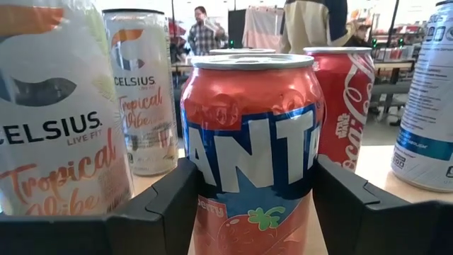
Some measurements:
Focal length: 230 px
Question: How far forward along the gripper's pointing direction does the Coca-Cola can seen at [347, 106] sit relative to the gripper's fingertips? Reply in plain English.
Answer: That'd be 3.2 in.

Question: Determine the displacement, expressed in the gripper frame, that brings the fingertips to the white-and-blue can seen at [428, 100]. Reply in plain English.
Answer: It needs 6.2 in to the right, 0.5 in up and 3.6 in forward.

Question: Which direction, up or down in its own view, must the hand go to point right at the red Fanta can seen at [251, 149]? Reply in plain English.
Answer: Needs to go up.

